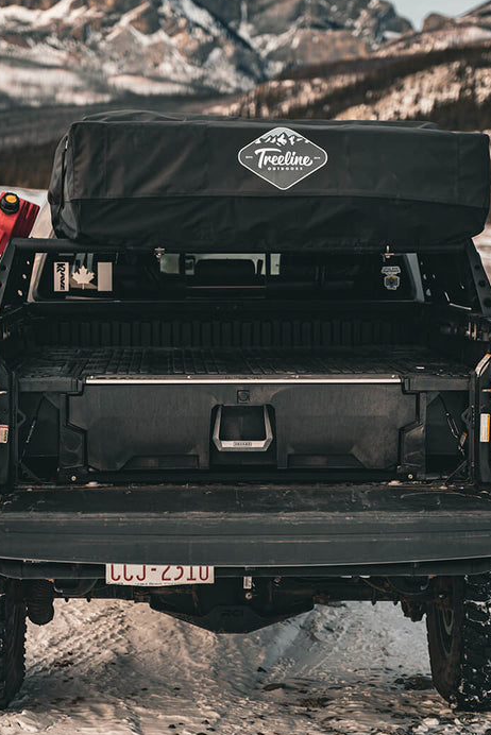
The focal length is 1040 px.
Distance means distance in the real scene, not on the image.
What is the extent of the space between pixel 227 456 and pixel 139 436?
1.20 feet

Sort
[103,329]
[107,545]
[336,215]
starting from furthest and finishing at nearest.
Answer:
[103,329], [336,215], [107,545]

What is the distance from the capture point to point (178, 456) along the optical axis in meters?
4.20

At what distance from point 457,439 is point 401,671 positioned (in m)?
1.44

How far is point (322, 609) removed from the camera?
6.00 meters

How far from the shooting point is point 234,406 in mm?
4159

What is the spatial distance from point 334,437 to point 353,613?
2074mm

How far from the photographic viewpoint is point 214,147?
4.31m

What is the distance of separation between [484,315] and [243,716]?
200cm

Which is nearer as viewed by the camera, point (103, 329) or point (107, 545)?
point (107, 545)

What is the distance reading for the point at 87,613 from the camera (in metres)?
5.78

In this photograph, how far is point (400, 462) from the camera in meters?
4.24

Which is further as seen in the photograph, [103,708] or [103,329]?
[103,329]

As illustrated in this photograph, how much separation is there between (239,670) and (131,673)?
0.52m

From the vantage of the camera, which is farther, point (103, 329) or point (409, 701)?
point (103, 329)

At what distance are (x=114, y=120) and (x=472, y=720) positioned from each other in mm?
3011

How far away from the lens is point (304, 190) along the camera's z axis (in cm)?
435

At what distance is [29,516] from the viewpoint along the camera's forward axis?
148 inches

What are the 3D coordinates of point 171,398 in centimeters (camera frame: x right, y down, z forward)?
(-29, 12, 413)

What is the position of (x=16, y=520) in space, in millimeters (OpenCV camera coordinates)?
(-822, 550, 3744)

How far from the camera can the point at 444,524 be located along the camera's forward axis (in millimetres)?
3798

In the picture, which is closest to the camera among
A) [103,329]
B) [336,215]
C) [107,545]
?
[107,545]

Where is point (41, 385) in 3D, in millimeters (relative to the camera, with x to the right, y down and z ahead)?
(-794, 68, 4048)
